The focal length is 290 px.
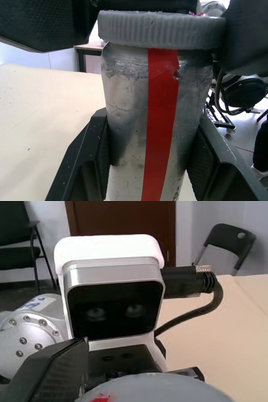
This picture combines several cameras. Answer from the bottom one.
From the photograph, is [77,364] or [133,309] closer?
[77,364]

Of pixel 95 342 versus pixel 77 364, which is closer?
pixel 77 364

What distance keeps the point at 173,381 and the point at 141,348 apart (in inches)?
2.83

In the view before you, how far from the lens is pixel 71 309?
4.98 inches

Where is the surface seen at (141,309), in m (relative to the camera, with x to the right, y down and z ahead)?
(0.004, 0.004, 0.134)

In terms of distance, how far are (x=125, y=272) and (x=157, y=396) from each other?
0.06 meters

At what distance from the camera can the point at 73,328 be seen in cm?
13.5

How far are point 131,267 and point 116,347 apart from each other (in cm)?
4.5

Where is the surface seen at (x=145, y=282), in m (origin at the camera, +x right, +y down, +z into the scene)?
(0.005, -0.008, 0.125)

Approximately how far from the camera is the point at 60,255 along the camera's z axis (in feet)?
0.42

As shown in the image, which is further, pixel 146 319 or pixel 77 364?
pixel 146 319

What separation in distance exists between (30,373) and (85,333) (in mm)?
68

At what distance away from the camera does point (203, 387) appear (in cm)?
7.7

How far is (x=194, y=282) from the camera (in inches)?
6.11

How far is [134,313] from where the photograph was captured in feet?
0.44

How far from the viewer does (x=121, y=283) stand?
0.402 feet

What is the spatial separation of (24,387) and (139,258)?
0.262 ft

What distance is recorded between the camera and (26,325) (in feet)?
0.74

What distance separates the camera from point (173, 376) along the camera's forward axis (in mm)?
81

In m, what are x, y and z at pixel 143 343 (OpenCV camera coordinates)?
(0.005, 0.022, 0.150)

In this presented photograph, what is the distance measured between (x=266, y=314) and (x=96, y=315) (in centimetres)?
48.1
